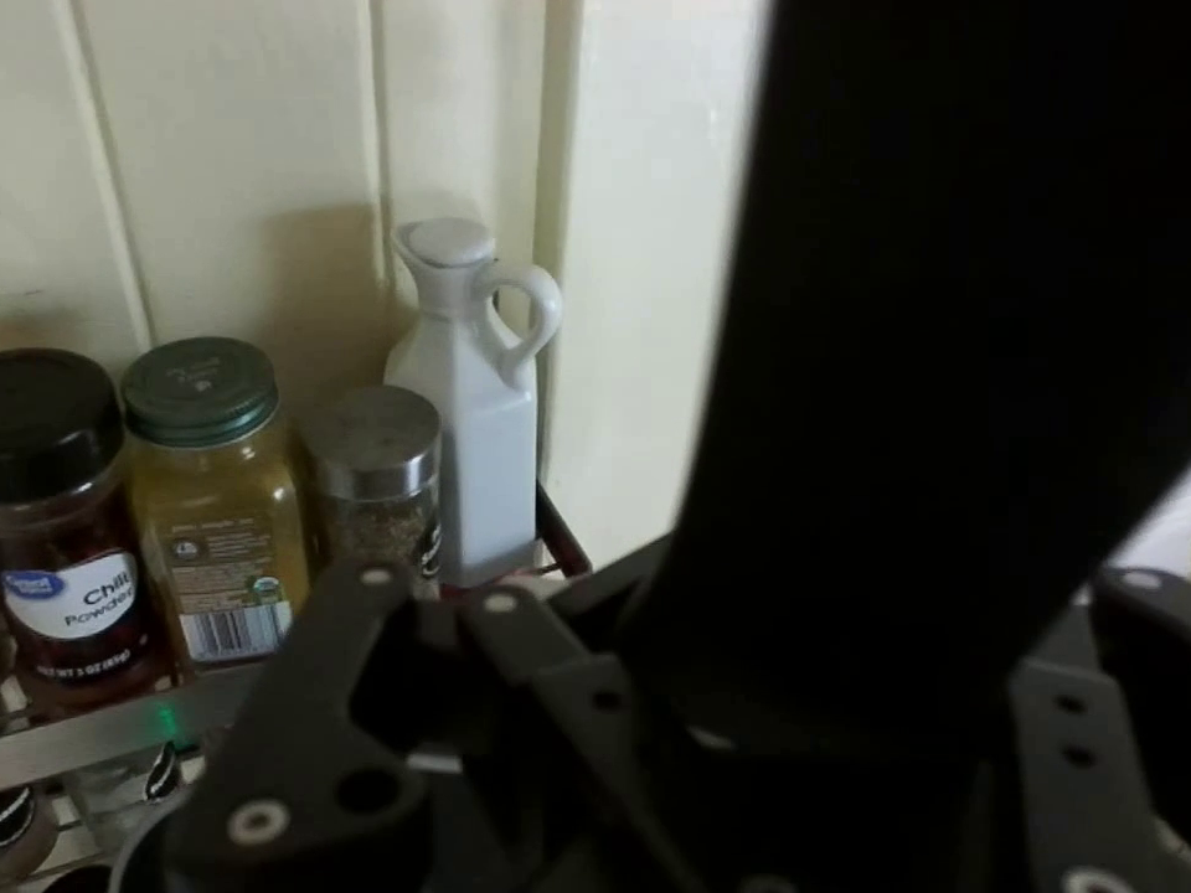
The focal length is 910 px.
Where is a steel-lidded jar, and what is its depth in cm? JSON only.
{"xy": [369, 435], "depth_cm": 28.1}
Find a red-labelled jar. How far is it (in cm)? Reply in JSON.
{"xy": [16, 423], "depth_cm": 23.7}
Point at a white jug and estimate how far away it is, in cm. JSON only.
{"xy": [463, 361], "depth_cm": 30.1}
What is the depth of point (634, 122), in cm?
31.1
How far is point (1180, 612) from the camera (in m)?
0.12
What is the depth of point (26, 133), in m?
0.26
